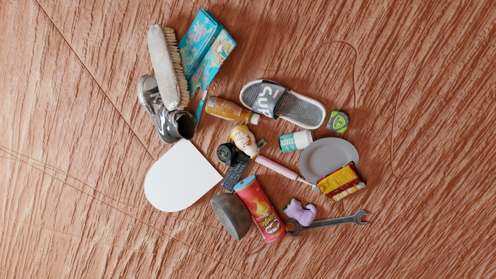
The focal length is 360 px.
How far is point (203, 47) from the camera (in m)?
1.017
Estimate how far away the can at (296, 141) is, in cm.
107.2
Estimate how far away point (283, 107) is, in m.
1.014
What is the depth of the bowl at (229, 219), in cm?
116.4
